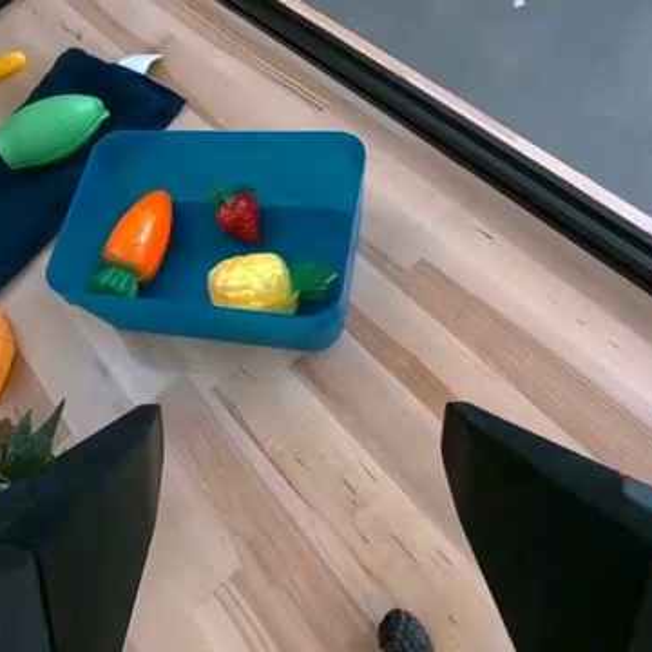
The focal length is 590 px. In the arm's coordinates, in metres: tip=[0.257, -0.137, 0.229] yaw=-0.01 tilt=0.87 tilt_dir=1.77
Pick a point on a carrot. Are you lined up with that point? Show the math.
Carrot: at (140, 236)
Spot straight below the gripper: (380, 561)
Offset right in the image ~ -0.138 m
Offset up in the image ~ 0.206 m
Image right, in the arm's axes = (cos(yaw), sin(yaw)) = (cos(-0.01), sin(-0.01)) = (1.000, -0.010)
Image up, in the arm's axes = (-sin(yaw), cos(yaw)) = (0.010, 1.000)
Move = offset right * image right + offset up * image up = -0.138 * (1.000, -0.010) + 0.206 * (0.010, 1.000) = (-0.136, 0.207) m
Goal = tip + move = (0.257, -0.137) + (-0.136, 0.207) = (0.121, 0.070) m
Distance to move = sqrt((-0.136)**2 + 0.207**2) = 0.248 m
Lined up (within 0.02 m)? 0.248 >= 0.02, so no
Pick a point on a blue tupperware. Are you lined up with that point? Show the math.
Blue tupperware: at (301, 165)
Spot straight below the gripper: (380, 561)
Offset right in the image ~ -0.025 m
Offset up in the image ~ 0.239 m
Image right, in the arm's axes = (cos(yaw), sin(yaw)) = (cos(-0.01), sin(-0.01)) = (1.000, -0.010)
Image up, in the arm's axes = (-sin(yaw), cos(yaw)) = (0.010, 1.000)
Move = offset right * image right + offset up * image up = -0.025 * (1.000, -0.010) + 0.239 * (0.010, 1.000) = (-0.023, 0.239) m
Goal = tip + move = (0.257, -0.137) + (-0.023, 0.239) = (0.234, 0.102) m
Distance to move = sqrt((-0.023)**2 + 0.239**2) = 0.240 m
Lined up (within 0.02 m)? 0.240 >= 0.02, so no
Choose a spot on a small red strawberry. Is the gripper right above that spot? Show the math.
Small red strawberry: at (236, 214)
Spot straight below the gripper: (380, 561)
Offset right in the image ~ -0.073 m
Offset up in the image ~ 0.216 m
Image right, in the arm's axes = (cos(yaw), sin(yaw)) = (cos(-0.01), sin(-0.01)) = (1.000, -0.010)
Image up, in the arm's axes = (-sin(yaw), cos(yaw)) = (0.010, 1.000)
Move = offset right * image right + offset up * image up = -0.073 * (1.000, -0.010) + 0.216 * (0.010, 1.000) = (-0.071, 0.217) m
Goal = tip + move = (0.257, -0.137) + (-0.071, 0.217) = (0.186, 0.080) m
Distance to move = sqrt((-0.071)**2 + 0.217**2) = 0.228 m
Lined up (within 0.02 m)? 0.228 >= 0.02, so no
